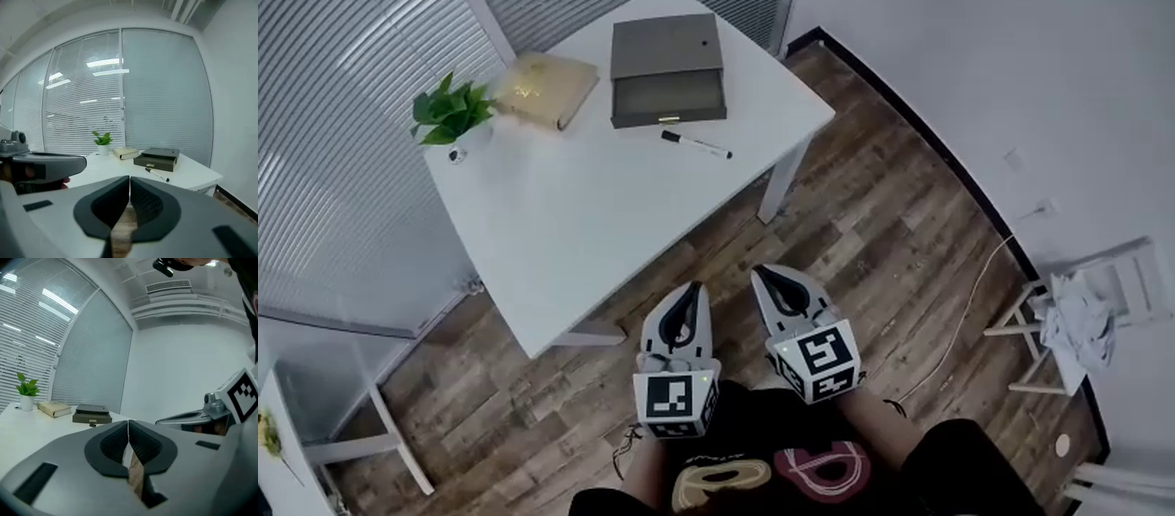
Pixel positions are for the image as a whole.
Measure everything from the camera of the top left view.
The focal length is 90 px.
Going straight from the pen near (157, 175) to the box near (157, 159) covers 19.3 centimeters.
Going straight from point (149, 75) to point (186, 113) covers 55.7 centimeters.
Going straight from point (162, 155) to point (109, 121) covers 57.9 centimeters.
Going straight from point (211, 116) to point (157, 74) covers 81.0 centimeters.
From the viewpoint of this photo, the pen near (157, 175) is 34.9 centimeters away.
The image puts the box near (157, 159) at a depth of 53.3 centimeters.
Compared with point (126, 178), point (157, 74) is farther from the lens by 72.4 centimeters.
